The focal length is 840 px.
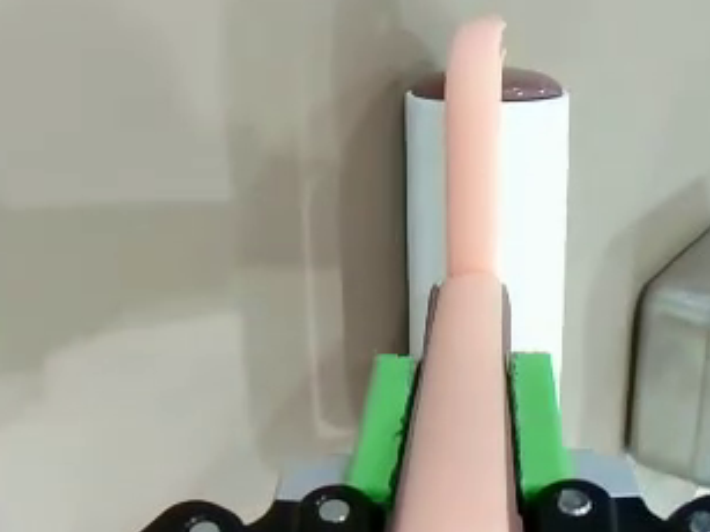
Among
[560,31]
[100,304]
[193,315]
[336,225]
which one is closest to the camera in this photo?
[100,304]

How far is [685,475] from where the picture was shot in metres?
0.408

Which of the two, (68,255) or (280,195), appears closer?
(68,255)

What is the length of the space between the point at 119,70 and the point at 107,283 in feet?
0.137

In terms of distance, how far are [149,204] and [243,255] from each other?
3.1 cm

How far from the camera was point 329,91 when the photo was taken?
0.203 metres

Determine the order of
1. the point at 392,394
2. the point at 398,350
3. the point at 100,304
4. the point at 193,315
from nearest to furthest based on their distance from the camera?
the point at 392,394 → the point at 100,304 → the point at 193,315 → the point at 398,350

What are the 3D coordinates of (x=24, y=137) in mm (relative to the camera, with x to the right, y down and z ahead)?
(-60, -22, 143)

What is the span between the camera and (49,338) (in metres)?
0.155

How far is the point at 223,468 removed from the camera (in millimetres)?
199

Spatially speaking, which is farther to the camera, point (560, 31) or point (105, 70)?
point (560, 31)

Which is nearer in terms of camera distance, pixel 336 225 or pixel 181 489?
pixel 181 489

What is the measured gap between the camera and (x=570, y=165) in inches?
12.47

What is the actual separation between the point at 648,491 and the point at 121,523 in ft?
1.321

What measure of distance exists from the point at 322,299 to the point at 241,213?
0.039 meters

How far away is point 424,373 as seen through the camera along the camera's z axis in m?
0.140

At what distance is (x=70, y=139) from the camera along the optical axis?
150mm

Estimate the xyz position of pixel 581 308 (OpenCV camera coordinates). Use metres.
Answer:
(0.096, 0.019, 0.350)

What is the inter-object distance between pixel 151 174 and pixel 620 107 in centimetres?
24.3

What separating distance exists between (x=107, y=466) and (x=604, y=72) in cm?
25.2

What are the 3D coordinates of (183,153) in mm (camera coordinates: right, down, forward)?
(-36, -23, 172)

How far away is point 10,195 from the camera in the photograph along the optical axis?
0.143 meters

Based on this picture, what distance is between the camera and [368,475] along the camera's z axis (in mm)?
122
